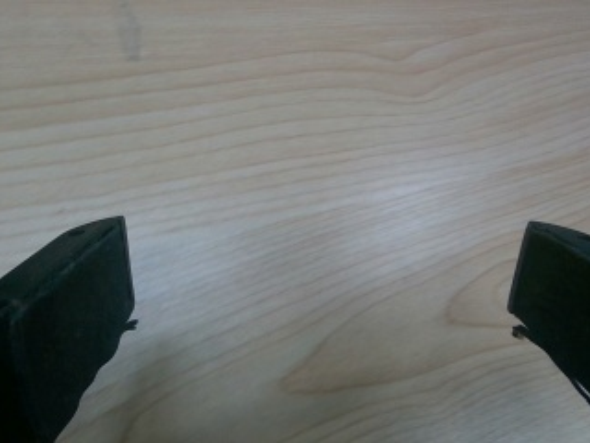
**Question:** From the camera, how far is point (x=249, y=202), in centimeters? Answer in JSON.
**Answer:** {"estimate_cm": 13.6}

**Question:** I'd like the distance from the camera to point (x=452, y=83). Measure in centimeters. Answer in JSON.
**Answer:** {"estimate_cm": 18.7}

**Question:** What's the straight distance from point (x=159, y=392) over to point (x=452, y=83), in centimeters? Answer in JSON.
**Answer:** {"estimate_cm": 17.5}

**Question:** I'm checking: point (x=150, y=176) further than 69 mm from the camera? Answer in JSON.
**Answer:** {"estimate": true}

